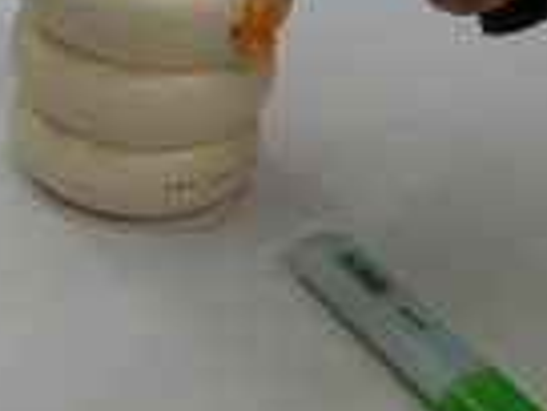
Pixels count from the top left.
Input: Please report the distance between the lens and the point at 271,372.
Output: 287 mm
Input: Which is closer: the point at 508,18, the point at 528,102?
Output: The point at 508,18
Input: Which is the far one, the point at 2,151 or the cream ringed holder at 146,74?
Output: The point at 2,151
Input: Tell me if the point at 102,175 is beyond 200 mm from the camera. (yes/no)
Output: Yes
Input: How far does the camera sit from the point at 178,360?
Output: 282 mm
